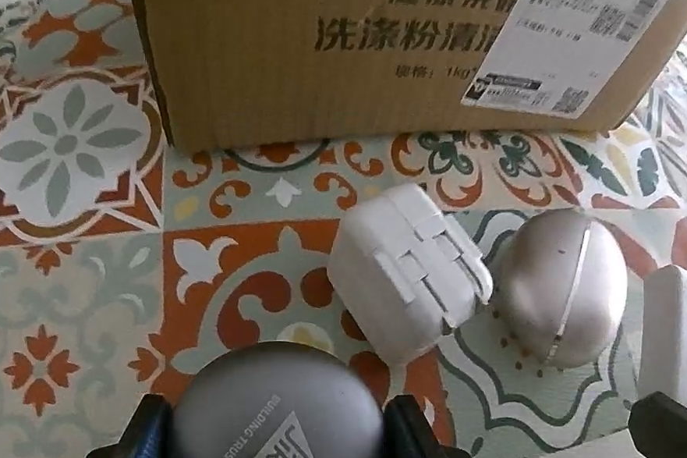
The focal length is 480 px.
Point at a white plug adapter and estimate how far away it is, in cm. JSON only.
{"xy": [405, 274], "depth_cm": 12.4}
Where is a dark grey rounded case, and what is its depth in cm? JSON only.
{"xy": [284, 449], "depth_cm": 10.0}
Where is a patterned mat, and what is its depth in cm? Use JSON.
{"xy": [50, 223], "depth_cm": 17.8}
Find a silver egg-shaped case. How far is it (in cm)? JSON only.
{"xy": [564, 293], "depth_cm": 14.4}
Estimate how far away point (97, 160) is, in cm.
19.1
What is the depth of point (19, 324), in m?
0.161
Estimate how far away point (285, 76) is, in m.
0.153
